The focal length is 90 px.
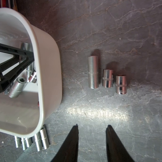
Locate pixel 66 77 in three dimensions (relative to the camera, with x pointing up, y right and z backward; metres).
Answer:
(0.007, -0.025, -0.177)

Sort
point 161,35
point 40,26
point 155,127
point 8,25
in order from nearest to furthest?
point 161,35, point 155,127, point 8,25, point 40,26

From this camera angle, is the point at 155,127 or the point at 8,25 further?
the point at 8,25

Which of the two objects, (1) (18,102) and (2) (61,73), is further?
(1) (18,102)

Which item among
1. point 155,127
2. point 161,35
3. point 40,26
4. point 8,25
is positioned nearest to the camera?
point 161,35

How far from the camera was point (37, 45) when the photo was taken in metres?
0.109

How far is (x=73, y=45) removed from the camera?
0.160 m

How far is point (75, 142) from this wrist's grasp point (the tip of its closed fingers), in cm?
2.3

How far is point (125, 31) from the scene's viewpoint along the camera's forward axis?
126 mm

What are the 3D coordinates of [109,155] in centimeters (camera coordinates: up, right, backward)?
(-5.9, 2.5, -7.6)

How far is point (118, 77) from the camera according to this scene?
0.126 m

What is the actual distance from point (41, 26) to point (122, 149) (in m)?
0.210

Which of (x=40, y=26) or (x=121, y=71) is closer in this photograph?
(x=121, y=71)

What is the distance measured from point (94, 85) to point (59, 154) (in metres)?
0.097

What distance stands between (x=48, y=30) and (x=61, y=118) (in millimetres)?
163

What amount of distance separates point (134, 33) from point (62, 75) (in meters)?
0.135

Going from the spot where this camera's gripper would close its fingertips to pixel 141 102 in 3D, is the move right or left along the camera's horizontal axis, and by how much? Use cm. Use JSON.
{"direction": "right", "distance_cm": 8.4}

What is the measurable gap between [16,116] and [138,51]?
0.246 meters

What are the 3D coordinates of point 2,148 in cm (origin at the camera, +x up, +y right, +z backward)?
(-19.4, -23.9, -31.1)

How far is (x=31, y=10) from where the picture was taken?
18.2 centimetres

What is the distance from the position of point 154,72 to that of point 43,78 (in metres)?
0.153

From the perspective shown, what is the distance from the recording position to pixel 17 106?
0.238 meters

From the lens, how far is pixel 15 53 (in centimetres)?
16.2

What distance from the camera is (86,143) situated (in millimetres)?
188

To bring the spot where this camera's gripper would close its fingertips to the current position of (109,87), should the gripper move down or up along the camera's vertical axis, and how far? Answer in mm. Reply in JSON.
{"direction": "up", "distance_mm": 41}

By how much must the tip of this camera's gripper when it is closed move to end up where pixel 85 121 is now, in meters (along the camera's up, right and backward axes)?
(-0.024, -0.002, -0.084)

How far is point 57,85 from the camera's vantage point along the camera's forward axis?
0.527 feet
